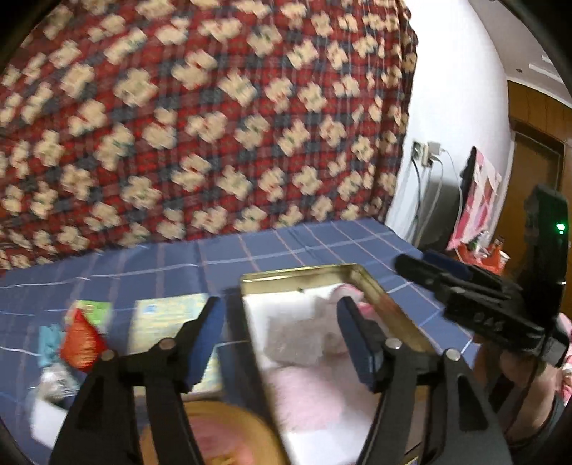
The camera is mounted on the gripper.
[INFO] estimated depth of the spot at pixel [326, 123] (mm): 459
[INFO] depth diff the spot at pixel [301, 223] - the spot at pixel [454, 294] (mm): 489
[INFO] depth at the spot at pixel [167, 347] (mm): 70
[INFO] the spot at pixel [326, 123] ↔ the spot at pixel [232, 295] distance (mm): 436
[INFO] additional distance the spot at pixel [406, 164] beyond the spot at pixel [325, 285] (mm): 311
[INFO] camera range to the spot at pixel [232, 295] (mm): 327
